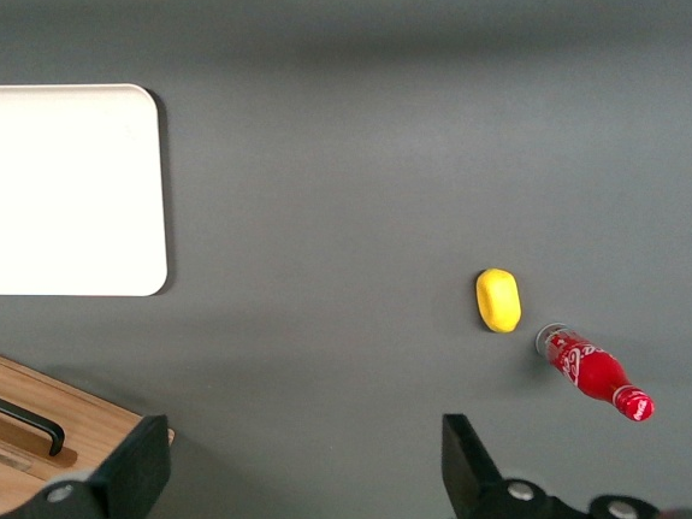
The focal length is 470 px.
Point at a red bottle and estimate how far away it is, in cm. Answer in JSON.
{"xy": [592, 369], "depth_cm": 48.5}
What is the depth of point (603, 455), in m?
0.633
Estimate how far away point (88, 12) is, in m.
0.553
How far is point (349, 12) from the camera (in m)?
0.546
